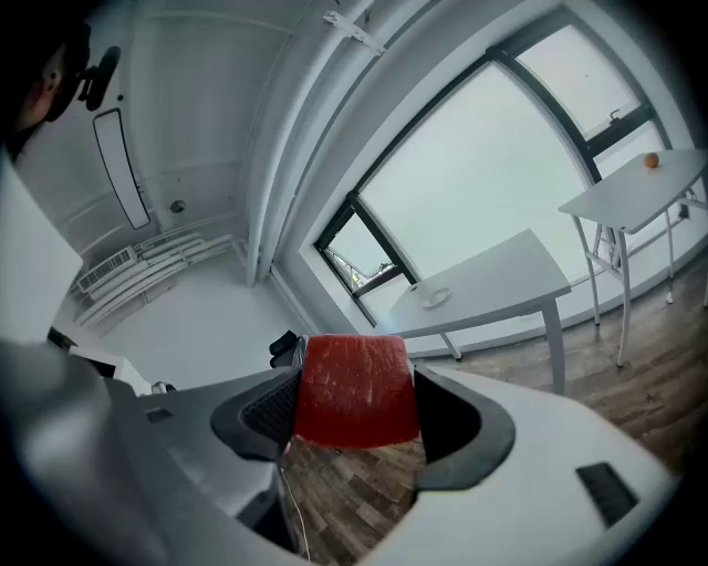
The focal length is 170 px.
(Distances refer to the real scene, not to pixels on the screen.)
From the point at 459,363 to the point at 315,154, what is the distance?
6.491ft

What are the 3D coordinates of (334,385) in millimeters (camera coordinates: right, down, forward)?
(-12, 60, 90)

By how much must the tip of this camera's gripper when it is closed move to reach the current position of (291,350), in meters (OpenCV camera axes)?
(-0.682, 0.676, 1.562)

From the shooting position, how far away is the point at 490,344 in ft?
3.41

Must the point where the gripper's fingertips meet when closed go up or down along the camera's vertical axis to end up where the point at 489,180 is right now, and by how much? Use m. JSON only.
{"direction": "up", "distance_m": 0.739}

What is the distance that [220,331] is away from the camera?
6.559 feet

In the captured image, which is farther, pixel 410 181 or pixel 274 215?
pixel 274 215

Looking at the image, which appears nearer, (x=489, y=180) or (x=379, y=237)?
(x=489, y=180)

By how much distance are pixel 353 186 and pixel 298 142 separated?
66.0 centimetres

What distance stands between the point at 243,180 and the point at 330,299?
1.99 meters

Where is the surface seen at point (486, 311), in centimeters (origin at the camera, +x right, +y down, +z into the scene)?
(39.3, 8.2, 42.2)

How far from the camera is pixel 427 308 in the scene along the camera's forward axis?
2.369 feet

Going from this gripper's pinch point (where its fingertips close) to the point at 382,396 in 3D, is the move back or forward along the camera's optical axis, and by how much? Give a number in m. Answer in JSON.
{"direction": "back", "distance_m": 0.021}

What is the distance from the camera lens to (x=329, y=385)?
90mm

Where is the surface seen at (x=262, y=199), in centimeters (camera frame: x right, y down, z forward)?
(-69.7, -63.6, 108.5)

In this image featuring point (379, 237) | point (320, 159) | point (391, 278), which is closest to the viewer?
point (320, 159)

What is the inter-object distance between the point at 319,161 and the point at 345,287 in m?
1.47

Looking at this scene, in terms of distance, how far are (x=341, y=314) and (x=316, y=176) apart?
5.114ft

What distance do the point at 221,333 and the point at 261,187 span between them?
2.15 m

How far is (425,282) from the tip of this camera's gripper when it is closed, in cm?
107.7

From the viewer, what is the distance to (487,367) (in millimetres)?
921

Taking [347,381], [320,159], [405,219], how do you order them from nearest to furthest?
[347,381] → [320,159] → [405,219]

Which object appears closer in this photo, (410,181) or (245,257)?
(410,181)

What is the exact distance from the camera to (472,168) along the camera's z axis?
0.85m

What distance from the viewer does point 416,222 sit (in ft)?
4.29

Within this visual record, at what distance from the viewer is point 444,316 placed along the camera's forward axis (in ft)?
1.87

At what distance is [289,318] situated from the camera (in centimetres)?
259.7
